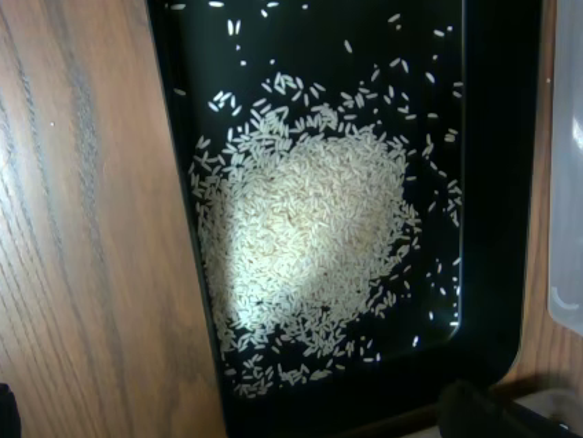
If grasping right here misses the rice at (x=312, y=234), was the gripper too far to the right or left in the camera view?
(a) left
(b) right
a
Suppose the robot wants the black tray at (x=503, y=137) dead centre in its view. Should it rotate the camera right or left?
(a) left
(b) right
b
Stitching this image onto the right end of a panorama, would the black tray at (x=503, y=137) sit nearer the stitch line than the far edge?
(a) no
(b) yes
a
